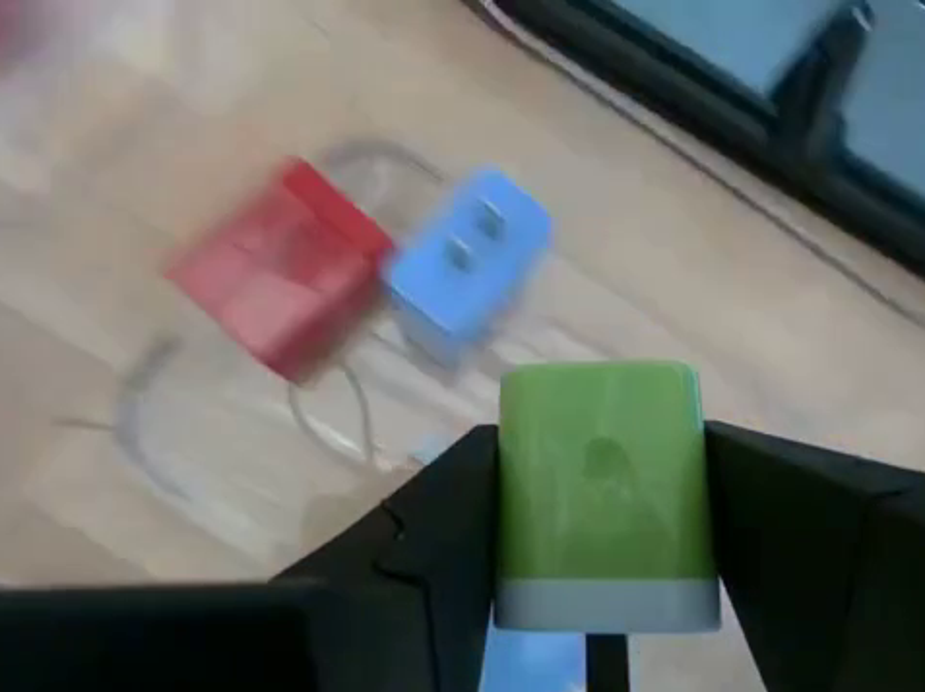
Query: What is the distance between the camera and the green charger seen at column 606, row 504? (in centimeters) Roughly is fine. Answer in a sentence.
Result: The range from the camera to the green charger seen at column 606, row 504 is 9cm.
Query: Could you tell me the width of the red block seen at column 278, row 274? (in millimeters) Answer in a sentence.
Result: The width across the red block seen at column 278, row 274 works out to 52mm.
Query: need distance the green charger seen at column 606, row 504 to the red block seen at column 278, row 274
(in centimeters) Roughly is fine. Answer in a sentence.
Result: Taking depth into account, the green charger seen at column 606, row 504 and the red block seen at column 278, row 274 are 14cm apart.
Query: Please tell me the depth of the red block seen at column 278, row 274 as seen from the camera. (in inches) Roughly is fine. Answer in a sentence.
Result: The red block seen at column 278, row 274 is at a depth of 7in.
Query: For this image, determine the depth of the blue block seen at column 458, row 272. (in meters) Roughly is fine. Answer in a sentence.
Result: The range from the camera to the blue block seen at column 458, row 272 is 0.17m.
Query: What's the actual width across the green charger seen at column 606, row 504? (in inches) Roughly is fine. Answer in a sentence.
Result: Edge to edge, the green charger seen at column 606, row 504 spans 1in.
